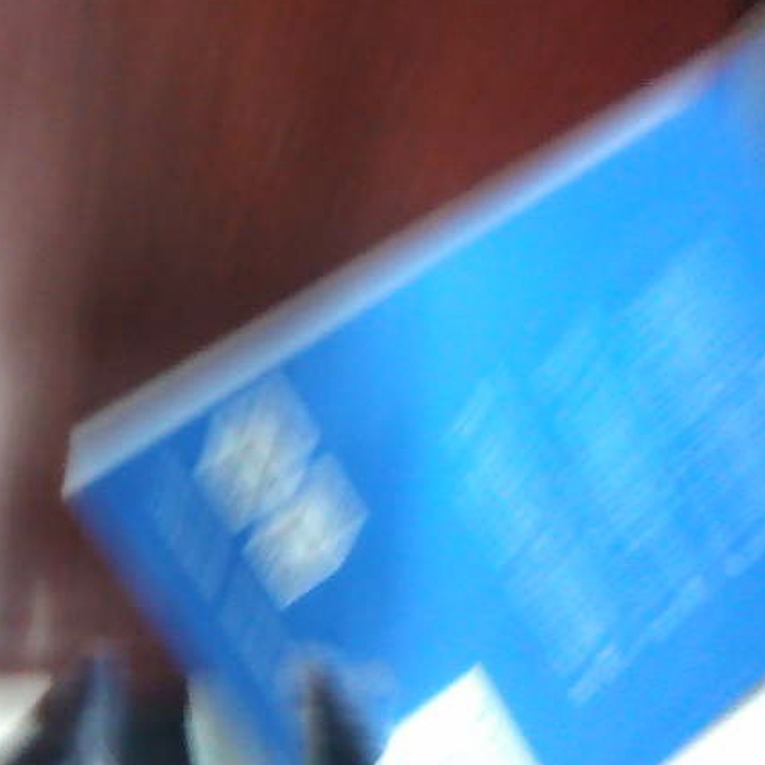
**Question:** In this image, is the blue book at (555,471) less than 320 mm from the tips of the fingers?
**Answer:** yes

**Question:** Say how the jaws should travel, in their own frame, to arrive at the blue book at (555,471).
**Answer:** right 84 mm, down 56 mm, forward 120 mm

